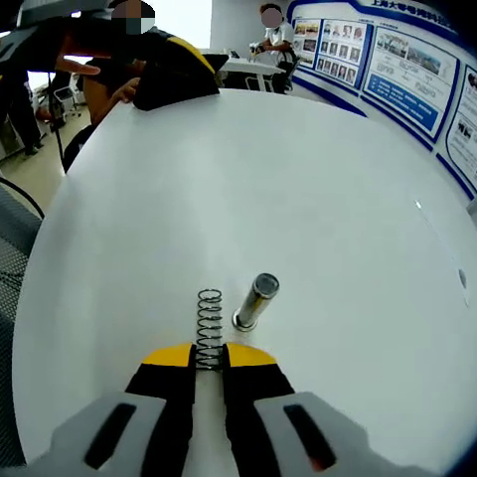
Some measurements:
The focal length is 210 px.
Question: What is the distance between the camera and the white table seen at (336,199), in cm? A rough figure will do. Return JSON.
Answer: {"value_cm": 21}

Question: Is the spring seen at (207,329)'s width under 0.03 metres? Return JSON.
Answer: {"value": true}

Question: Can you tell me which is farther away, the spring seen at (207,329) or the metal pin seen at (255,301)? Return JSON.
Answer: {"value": "spring"}

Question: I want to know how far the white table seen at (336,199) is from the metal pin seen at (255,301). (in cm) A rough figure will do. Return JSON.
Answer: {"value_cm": 20}

